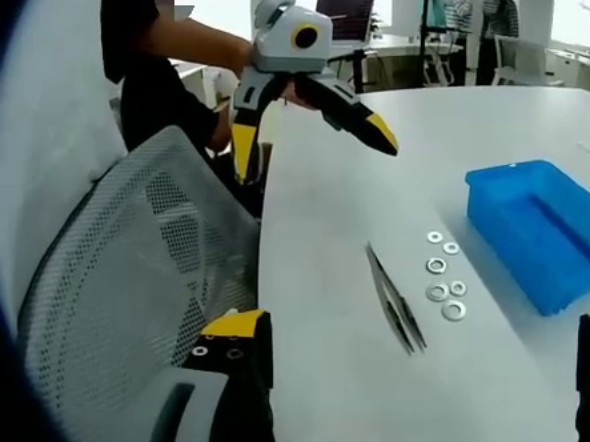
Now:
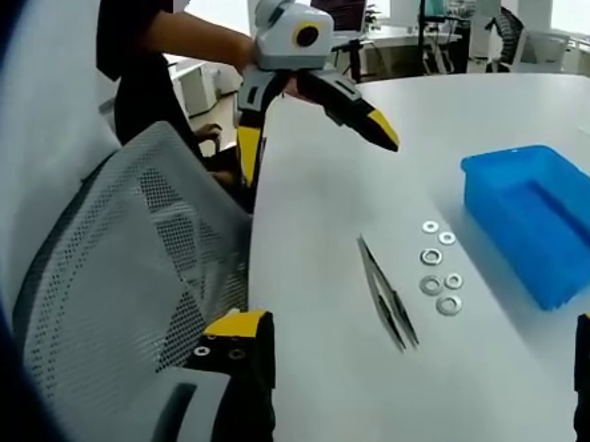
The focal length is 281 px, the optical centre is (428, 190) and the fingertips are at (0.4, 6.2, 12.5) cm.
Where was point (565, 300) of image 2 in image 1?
[563, 307]
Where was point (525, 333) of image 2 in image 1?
[526, 338]
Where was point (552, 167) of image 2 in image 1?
[551, 181]
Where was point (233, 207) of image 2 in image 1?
[239, 209]
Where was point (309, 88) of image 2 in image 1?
[308, 92]
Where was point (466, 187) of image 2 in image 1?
[470, 199]
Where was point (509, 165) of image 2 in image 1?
[510, 179]
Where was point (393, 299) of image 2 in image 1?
[401, 305]
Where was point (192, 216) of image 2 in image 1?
[198, 217]
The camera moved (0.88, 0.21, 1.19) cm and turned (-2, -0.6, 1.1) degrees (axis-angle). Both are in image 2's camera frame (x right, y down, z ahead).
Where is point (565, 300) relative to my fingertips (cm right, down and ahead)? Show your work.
Match in image 1: (563, 307)
Lens distortion: too large to triangulate
Estimated depth: about 18.9 cm
Right of the camera: about 10.7 cm
Down from the camera: about 8.5 cm
Offset = (right, down, depth) - fingertips = (10.7, 8.5, 18.9) - (0.4, 6.2, 12.5) = (10.3, 2.3, 6.4) cm
If I closed now, would that point be between the fingertips? no
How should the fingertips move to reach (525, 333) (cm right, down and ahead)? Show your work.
Match in image 1: (526, 338)
Lens distortion: too large to triangulate
Estimated depth: about 18.2 cm
Right of the camera: about 7.3 cm
Down from the camera: about 10.7 cm
Offset = (right, down, depth) - fingertips = (7.3, 10.7, 18.2) - (0.4, 6.2, 12.5) = (6.9, 4.5, 5.7) cm
If I closed now, would that point be between the fingertips? no
